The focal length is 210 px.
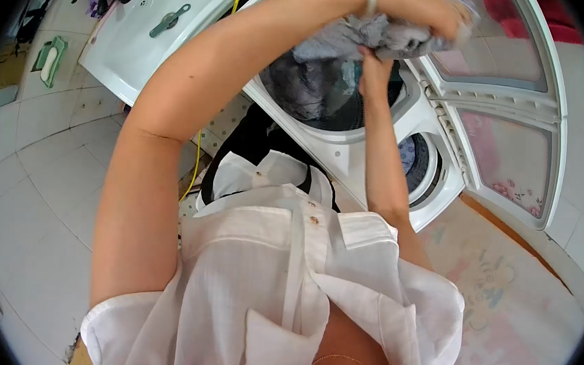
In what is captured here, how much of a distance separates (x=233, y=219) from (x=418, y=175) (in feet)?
2.45

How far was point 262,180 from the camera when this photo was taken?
371mm

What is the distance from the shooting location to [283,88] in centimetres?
78.7

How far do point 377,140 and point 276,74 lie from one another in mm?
580

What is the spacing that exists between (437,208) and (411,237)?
1.315 feet

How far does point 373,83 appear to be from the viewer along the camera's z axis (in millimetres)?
321

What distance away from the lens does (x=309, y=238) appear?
0.20m

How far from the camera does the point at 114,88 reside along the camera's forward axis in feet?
1.30

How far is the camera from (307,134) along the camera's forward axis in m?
0.48

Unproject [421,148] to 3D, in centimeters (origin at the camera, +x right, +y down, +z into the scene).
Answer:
(49.0, -13.1, 69.5)

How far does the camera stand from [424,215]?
584mm

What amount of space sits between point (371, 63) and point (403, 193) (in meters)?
0.23

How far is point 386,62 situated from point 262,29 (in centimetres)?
29.0

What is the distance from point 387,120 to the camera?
1.099 feet

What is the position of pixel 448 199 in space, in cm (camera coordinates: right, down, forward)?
(51.5, 5.3, 56.1)

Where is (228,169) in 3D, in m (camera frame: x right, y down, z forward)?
(-0.126, -0.026, 0.410)

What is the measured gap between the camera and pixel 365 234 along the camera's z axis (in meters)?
0.23
